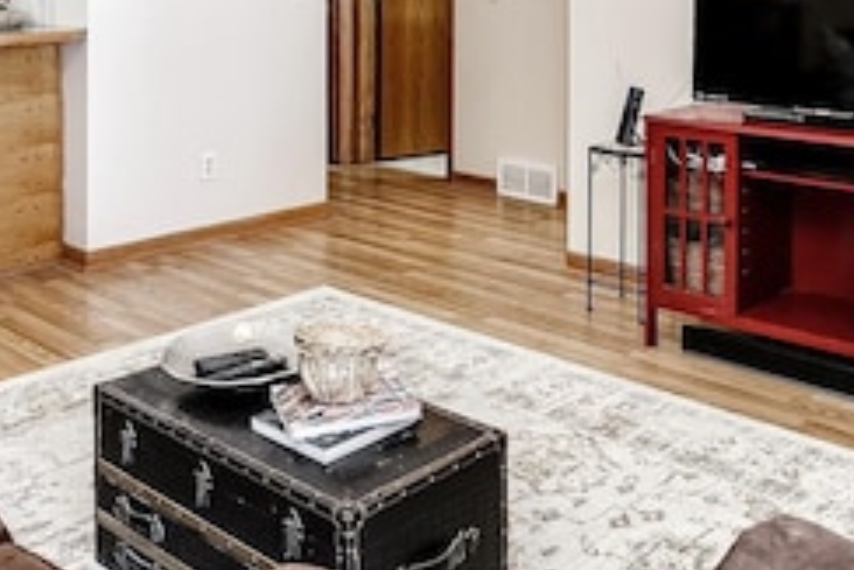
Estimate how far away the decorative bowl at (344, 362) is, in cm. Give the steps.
Opposite edges: (295, 359), (384, 359)
True size ~ 15.7 cm
Apparent size = 384 - 295 = 89 px
Focal length ~ 1180 px
Distance = focal length * true size / apparent size = 1180 * 15.7 / 89 = 208.2 cm
